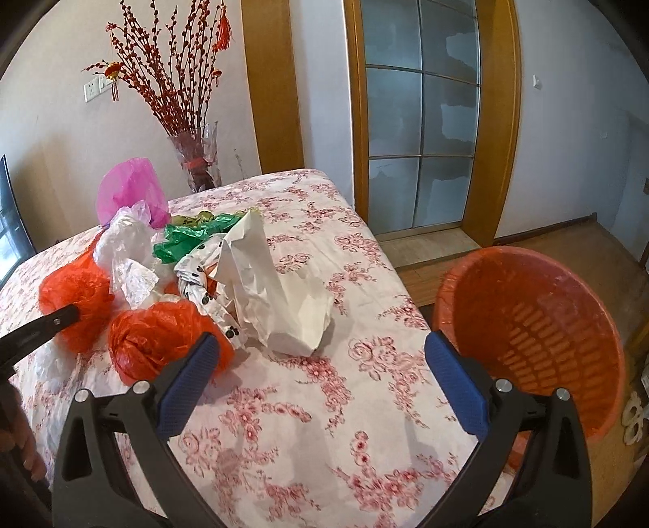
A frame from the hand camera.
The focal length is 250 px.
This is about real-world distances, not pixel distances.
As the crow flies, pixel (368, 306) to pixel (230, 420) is 5.7 inches.
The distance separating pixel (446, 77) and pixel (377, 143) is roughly 24.9 inches.
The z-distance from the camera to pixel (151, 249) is 8.3 inches.
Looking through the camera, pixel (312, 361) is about 6.8 inches away.
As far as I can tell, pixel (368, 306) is 8.4 inches from the camera.
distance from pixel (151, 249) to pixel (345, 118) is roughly 33.6 inches
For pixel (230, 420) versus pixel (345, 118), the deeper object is pixel (345, 118).
